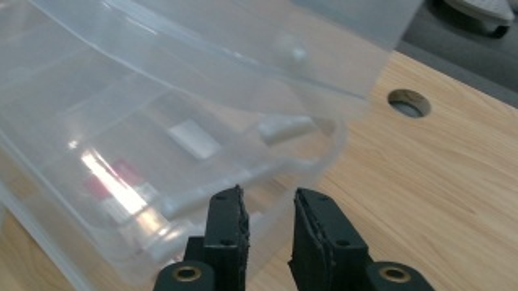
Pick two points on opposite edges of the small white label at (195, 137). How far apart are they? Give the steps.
Actual size ~ 2.7 cm
Edges: (184, 149), (203, 130)
Size in pixels = sqrt((203 - 184)**2 + (149 - 130)**2) = 27 px
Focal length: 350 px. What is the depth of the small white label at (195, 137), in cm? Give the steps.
Distance from the camera = focal length * actual size / size in pixels = 350 * 2.7 / 27 = 35.0 cm
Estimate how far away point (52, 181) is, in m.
0.300
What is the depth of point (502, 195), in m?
0.332
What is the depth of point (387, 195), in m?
0.326
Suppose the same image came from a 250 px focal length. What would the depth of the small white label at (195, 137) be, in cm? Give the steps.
Distance from the camera = focal length * actual size / size in pixels = 250 * 2.7 / 27 = 25.0 cm
